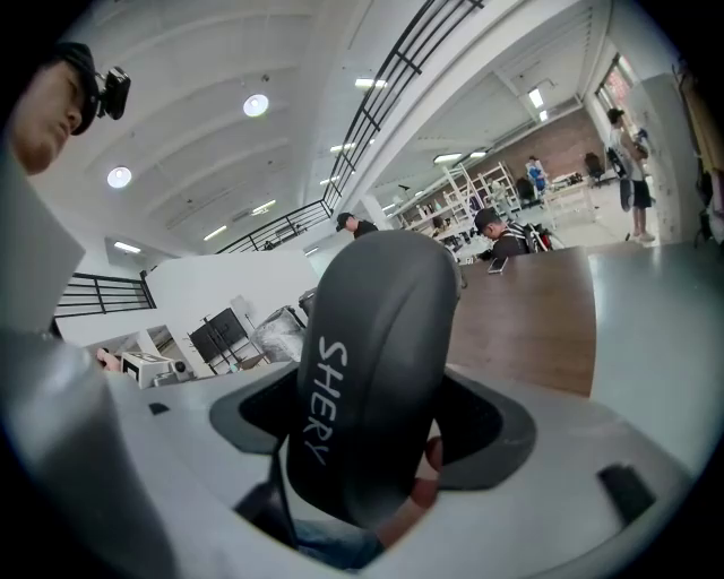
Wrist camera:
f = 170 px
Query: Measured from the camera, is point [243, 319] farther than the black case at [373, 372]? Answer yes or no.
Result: yes
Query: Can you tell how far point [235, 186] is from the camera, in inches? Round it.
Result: roughly 180 in
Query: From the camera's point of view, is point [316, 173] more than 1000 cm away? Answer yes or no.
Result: no
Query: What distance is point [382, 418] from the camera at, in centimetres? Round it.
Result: roughly 8 cm
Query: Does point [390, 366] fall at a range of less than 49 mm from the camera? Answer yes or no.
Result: no
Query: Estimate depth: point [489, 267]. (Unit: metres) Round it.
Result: roughly 0.87 m
